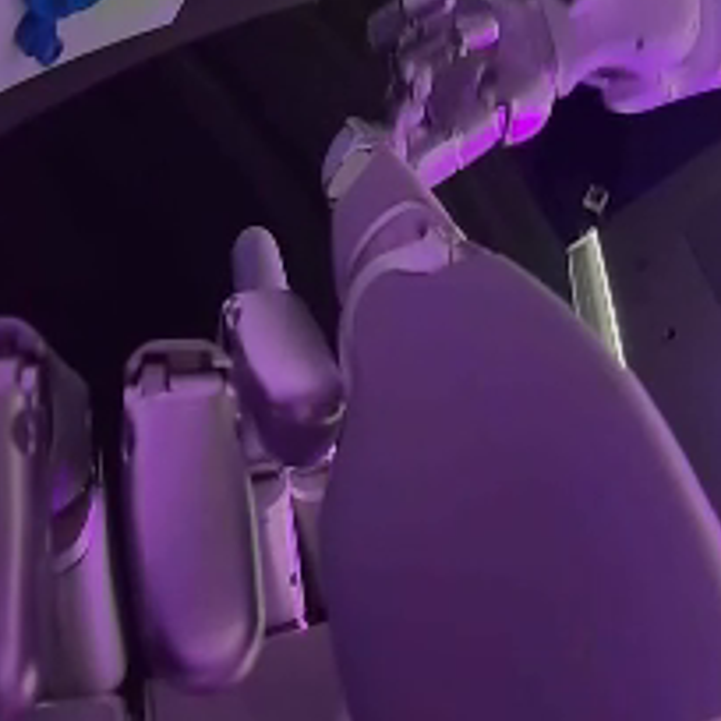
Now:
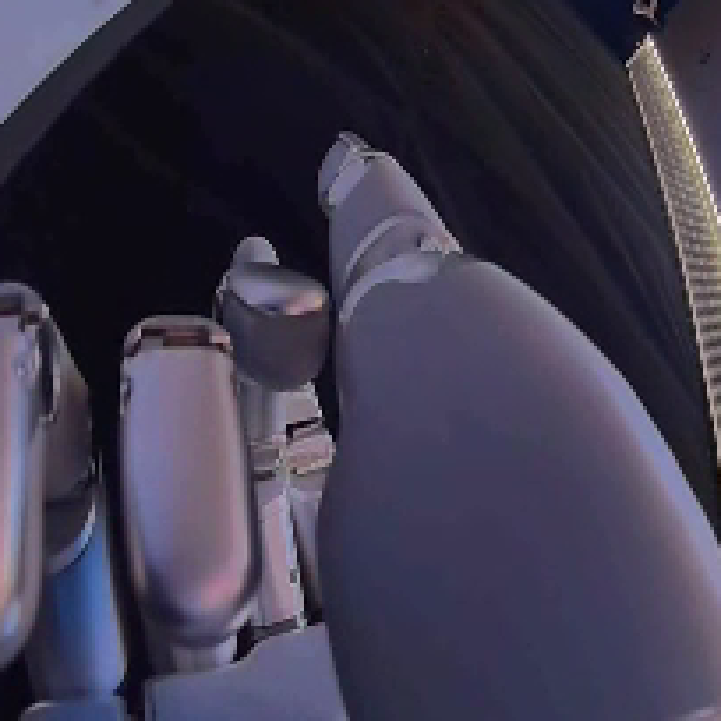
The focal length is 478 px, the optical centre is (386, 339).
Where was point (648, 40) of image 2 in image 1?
[592, 234]
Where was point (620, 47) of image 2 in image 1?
[564, 232]
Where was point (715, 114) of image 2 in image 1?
[643, 324]
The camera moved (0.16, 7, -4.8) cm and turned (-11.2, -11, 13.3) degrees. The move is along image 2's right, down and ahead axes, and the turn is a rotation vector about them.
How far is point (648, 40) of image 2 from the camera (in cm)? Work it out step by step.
Match in image 1: (592, 234)
Lens distortion: too large to triangulate
Estimated depth ~ 279.4 cm
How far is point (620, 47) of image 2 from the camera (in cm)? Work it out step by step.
Match in image 1: (564, 232)
Lens distortion: too large to triangulate
Estimated depth ~ 290.5 cm
